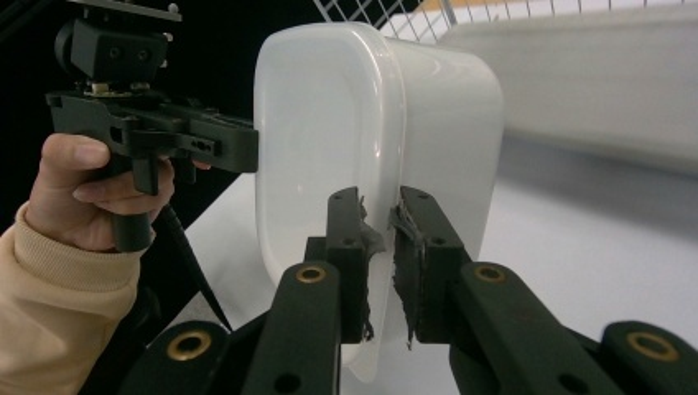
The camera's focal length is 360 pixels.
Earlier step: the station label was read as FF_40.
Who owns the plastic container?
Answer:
The photo can't show who owns the container.
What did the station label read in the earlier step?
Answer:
The station label read FF_40.
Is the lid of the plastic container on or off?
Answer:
On, closed
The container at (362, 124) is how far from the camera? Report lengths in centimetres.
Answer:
11.0
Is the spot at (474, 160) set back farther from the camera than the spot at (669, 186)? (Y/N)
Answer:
N
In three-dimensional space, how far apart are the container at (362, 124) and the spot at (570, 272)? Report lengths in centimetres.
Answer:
19.0
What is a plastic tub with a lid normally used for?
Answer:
It is normally used for storing food or other small items.
